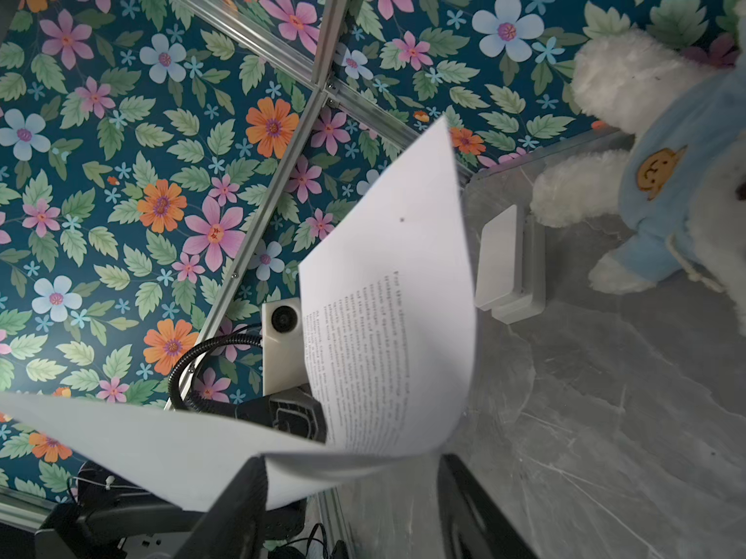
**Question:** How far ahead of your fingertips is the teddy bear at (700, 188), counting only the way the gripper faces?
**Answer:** about 6.0 in

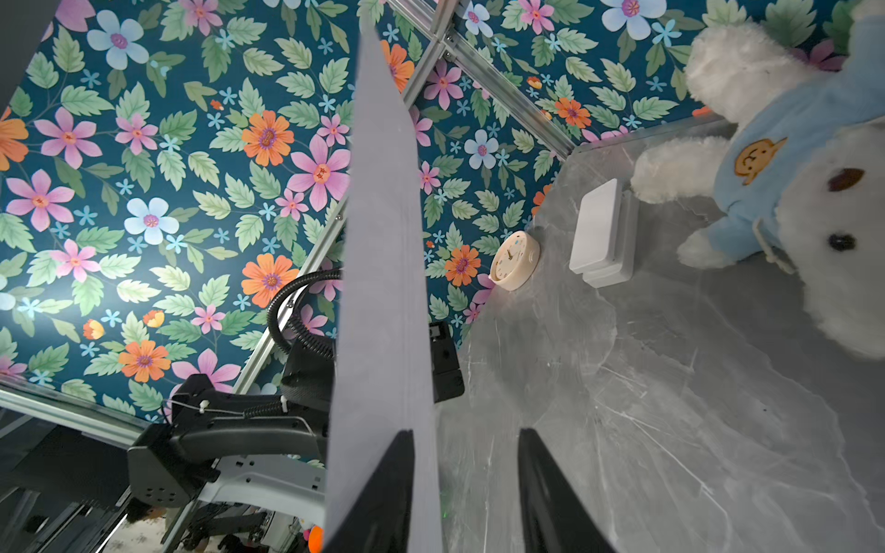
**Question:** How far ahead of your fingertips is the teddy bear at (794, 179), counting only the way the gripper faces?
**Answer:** about 6.4 in

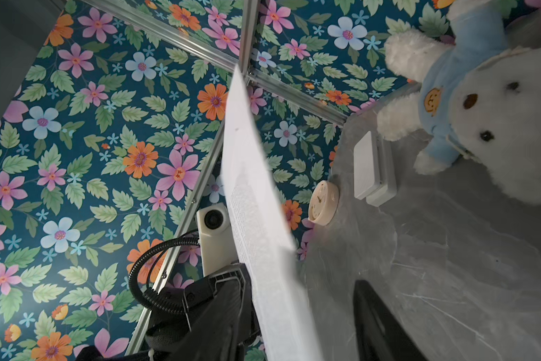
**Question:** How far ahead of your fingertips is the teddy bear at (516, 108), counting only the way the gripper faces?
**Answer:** about 5.8 in

